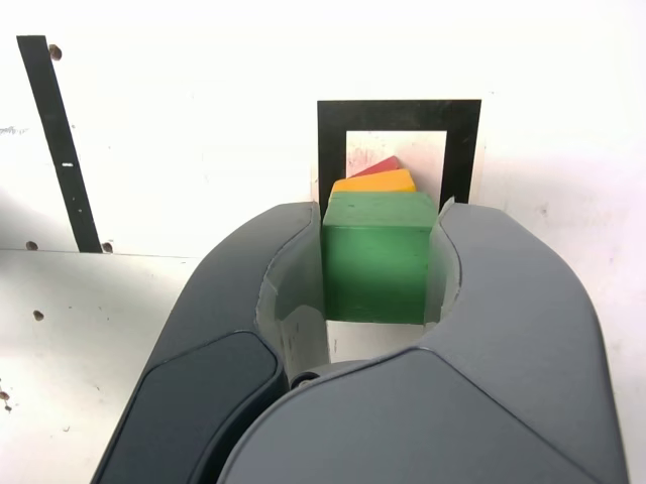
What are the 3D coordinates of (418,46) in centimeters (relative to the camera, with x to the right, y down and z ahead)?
(5.6, -11.2, 22.4)

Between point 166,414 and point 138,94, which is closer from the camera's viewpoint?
point 166,414

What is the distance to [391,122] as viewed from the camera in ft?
0.792

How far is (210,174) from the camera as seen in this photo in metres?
0.268

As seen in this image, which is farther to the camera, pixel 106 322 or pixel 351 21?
pixel 106 322

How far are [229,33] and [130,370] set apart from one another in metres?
0.287

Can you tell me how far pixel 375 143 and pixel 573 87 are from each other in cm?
11.5

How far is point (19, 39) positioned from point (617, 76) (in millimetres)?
359

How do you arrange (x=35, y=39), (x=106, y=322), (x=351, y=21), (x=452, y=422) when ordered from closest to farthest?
(x=452, y=422), (x=351, y=21), (x=35, y=39), (x=106, y=322)

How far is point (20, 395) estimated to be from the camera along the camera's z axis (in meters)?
0.376

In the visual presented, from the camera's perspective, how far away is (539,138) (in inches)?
9.24

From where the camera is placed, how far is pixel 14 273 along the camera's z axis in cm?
32.0

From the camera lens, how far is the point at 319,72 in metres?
0.235

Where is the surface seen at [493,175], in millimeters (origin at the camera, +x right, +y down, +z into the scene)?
(109, -42, 247)

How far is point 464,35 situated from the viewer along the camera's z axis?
0.219 meters

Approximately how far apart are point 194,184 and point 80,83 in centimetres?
9.5

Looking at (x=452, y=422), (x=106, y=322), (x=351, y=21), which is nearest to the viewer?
(x=452, y=422)

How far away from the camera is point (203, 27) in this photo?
9.17 inches

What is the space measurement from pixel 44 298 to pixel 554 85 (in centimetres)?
40.3

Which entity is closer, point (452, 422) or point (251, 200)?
point (452, 422)

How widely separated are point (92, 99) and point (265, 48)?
0.122m

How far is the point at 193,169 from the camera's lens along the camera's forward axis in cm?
26.8

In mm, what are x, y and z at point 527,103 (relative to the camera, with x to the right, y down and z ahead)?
(121, -81, 228)
